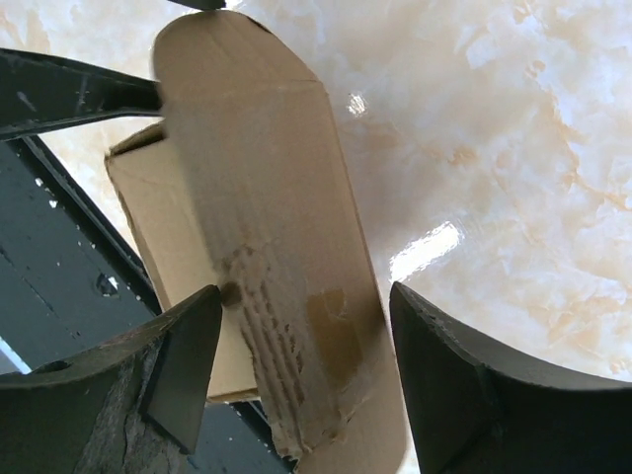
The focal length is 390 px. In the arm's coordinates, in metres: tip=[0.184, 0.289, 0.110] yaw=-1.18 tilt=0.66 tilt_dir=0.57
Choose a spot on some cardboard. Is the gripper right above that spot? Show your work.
Cardboard: at (238, 202)
Going straight down, the gripper lands at: (306, 292)
Error right in the image ≈ -0.014 m
Error up in the image ≈ 0.038 m
Image right, in the arm's axes = (cos(yaw), sin(yaw)) = (cos(-1.18), sin(-1.18)) = (0.381, -0.925)
Image up, in the arm's axes = (-sin(yaw), cos(yaw)) = (0.925, 0.381)
Move = error right × image right + error up × image up = -0.014 × (0.381, -0.925) + 0.038 × (0.925, 0.381) = (0.030, 0.027) m
Target = tip + move = (0.184, 0.289) + (0.030, 0.027) = (0.214, 0.316) m
Length of the move = √(0.030² + 0.027²) = 0.040 m
Lined up (within 0.02 m)? 0.040 ≥ 0.02, so no
